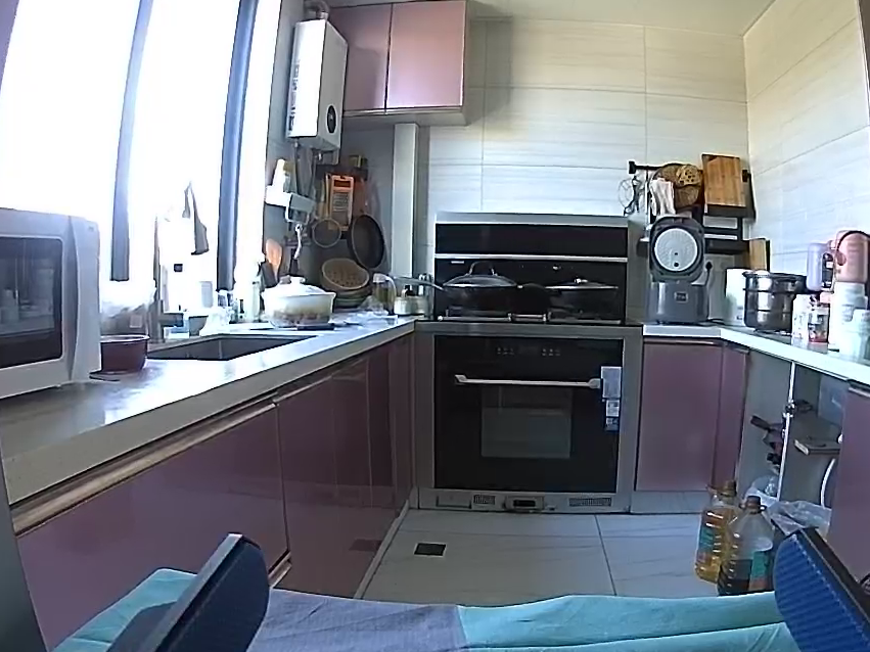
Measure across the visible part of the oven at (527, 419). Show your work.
Real size ≈ 75.5 cm
Endpoints: (526, 510), (530, 323)
Size in pixels = sqrt((530 - 526)^2 + (510 - 323)^2) = 187 px
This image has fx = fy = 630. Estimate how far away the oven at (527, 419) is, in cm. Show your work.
Depth = focal length * real size / size in pixels = 630 * 75.5 / 187 = 254.4 cm
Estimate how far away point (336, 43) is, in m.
2.395
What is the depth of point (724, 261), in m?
2.817
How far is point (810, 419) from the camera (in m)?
1.701
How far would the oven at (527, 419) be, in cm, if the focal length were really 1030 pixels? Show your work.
Depth = focal length * real size / size in pixels = 1030 * 75.5 / 187 = 415.9 cm
